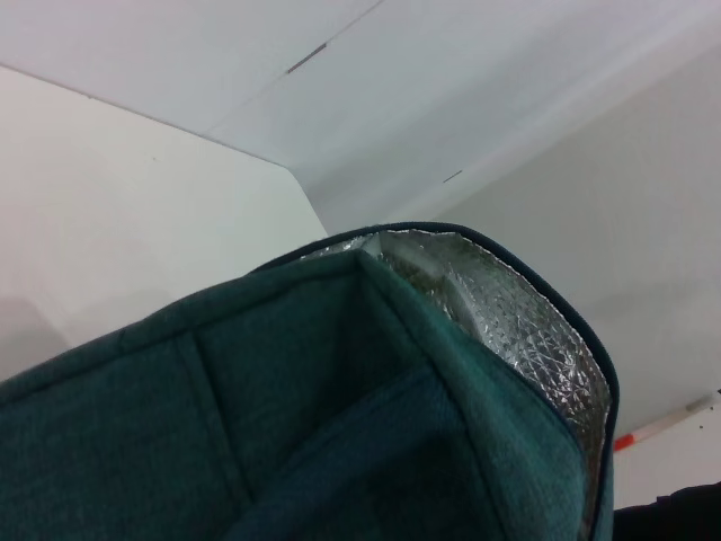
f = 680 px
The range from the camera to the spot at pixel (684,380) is 4.8 feet.
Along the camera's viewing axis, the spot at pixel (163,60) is 1.6 feet out.
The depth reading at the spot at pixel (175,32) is 1.5 feet.
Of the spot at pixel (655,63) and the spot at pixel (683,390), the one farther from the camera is the spot at pixel (683,390).
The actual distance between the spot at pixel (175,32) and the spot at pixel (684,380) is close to 4.4 feet.
